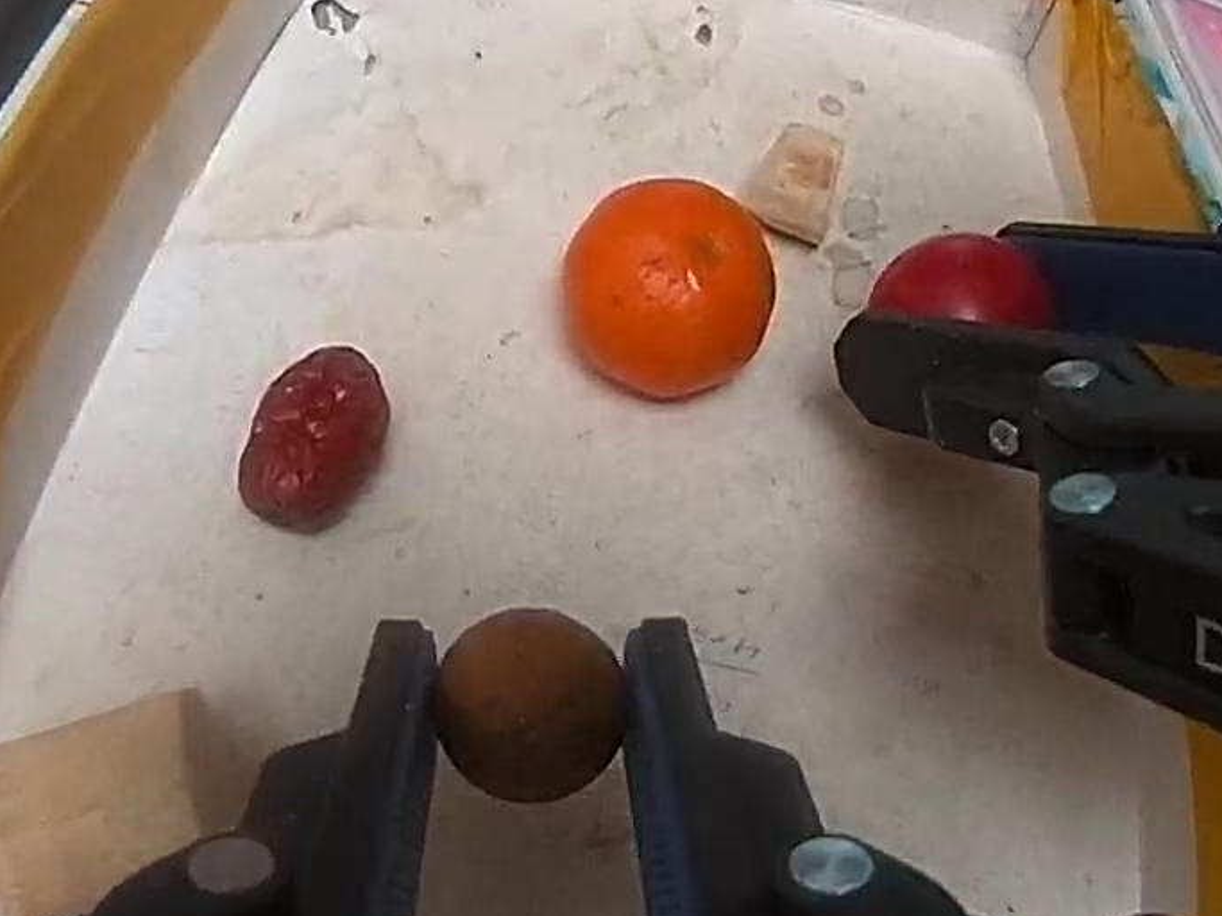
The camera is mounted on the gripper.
the big bright orange fruit located at <664, 272> width across (metres)	0.034
viewer distance to the beige chunk located at <793, 183> (metres)	0.198
estimated depth of the small round brown fruit located at <525, 700> (metres)	0.108
